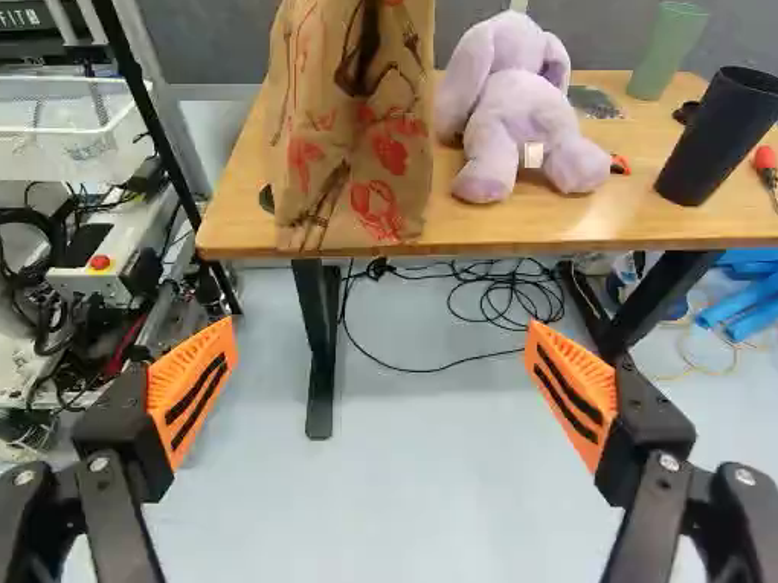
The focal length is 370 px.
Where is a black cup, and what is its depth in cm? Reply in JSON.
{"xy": [743, 103], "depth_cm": 41.7}
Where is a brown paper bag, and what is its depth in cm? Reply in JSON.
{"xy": [347, 87], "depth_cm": 31.9}
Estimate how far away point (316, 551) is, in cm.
79.3
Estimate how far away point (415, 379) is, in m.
1.068
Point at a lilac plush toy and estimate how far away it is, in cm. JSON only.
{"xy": [504, 87], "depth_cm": 51.5}
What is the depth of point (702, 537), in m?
0.104
